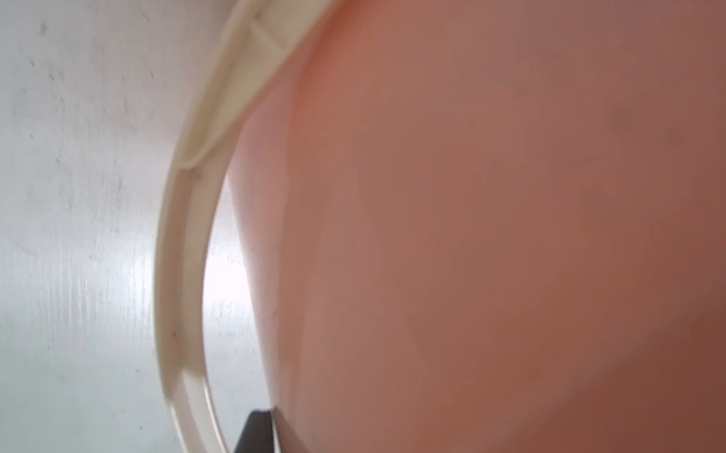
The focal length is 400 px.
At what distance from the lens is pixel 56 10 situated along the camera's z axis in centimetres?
16.2

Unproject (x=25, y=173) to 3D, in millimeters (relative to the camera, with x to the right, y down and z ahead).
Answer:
(-174, -25, 178)

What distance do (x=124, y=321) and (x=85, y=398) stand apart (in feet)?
0.184

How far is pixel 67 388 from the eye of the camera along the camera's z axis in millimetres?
224

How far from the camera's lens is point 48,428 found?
22.6 cm

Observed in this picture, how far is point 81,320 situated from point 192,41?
0.165 meters

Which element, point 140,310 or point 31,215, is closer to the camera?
point 31,215

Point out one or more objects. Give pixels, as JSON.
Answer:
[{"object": "pale handle", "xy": [183, 283]}]

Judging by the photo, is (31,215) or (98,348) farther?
(98,348)

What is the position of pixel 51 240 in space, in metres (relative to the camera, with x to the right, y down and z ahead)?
(-0.171, 0.008, 0.193)

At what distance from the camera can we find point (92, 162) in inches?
7.50

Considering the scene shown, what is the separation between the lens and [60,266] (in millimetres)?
199

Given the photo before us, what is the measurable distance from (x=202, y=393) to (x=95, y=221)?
0.139 metres

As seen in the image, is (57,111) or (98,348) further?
(98,348)

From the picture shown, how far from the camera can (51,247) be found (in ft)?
0.637

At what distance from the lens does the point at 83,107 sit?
0.592ft

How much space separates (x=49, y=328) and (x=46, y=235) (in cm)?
5.5

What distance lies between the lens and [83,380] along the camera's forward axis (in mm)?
227
